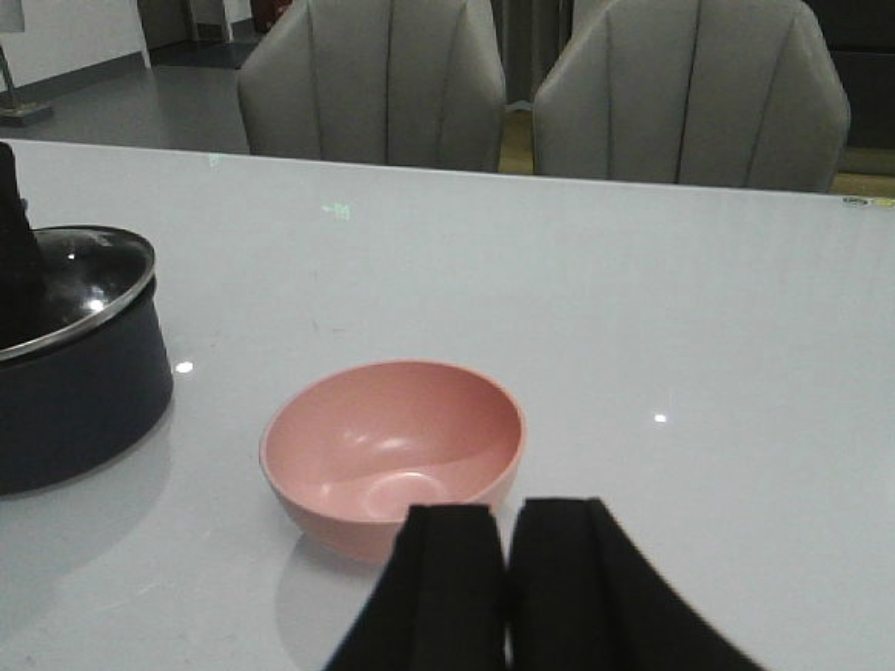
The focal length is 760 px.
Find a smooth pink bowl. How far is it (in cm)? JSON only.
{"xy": [393, 447], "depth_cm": 44.2}
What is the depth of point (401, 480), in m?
0.430
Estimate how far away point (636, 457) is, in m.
0.458
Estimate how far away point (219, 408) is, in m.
0.502
